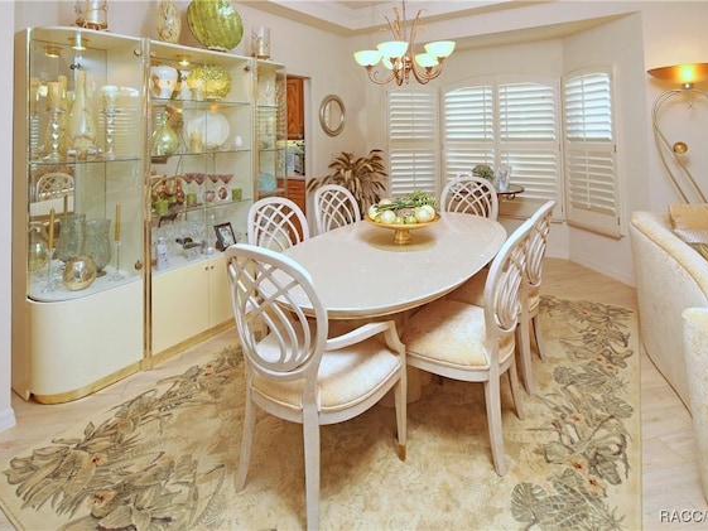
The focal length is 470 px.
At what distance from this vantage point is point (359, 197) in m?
5.31

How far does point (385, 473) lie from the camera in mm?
1996

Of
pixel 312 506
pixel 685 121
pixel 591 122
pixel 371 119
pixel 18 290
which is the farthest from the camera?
pixel 371 119

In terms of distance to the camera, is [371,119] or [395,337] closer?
[395,337]

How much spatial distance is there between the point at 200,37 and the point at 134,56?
74cm

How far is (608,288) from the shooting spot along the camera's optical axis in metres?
4.52

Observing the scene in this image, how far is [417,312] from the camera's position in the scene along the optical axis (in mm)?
2412

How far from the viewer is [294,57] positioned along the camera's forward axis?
15.7ft

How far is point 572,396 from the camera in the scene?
2589 millimetres

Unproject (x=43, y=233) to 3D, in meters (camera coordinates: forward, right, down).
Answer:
(2.59, -1.73, -0.18)

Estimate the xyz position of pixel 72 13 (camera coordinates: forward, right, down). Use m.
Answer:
(2.92, -1.76, -1.58)

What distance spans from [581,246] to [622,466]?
151 inches

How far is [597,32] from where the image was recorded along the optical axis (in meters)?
4.70

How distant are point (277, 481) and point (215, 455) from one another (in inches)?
13.8

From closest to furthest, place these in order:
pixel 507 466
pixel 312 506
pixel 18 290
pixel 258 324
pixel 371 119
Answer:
pixel 312 506
pixel 507 466
pixel 18 290
pixel 258 324
pixel 371 119

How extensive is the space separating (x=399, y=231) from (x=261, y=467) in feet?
4.87

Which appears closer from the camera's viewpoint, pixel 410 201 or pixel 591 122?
pixel 410 201

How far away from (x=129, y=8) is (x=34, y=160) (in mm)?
1482

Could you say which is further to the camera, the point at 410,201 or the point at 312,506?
the point at 410,201

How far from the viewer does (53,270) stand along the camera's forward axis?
105 inches

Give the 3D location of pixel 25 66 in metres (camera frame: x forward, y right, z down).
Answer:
(2.38, -1.68, -1.02)

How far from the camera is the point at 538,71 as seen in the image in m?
5.37

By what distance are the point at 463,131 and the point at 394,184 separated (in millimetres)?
1078
